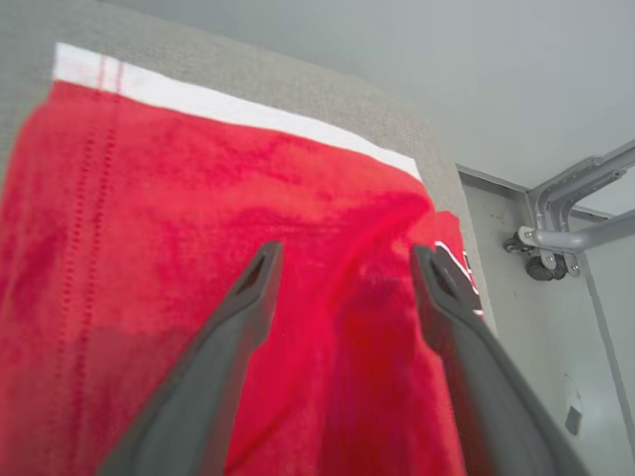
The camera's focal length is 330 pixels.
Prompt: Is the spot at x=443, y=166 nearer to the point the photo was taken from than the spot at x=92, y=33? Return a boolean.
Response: False

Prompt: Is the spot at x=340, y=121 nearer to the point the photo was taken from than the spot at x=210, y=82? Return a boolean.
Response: False

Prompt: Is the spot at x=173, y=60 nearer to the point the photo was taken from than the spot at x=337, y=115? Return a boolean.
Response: True

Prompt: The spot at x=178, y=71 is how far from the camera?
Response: About 19.5 centimetres

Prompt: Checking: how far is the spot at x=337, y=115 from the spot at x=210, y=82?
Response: About 8.5 centimetres

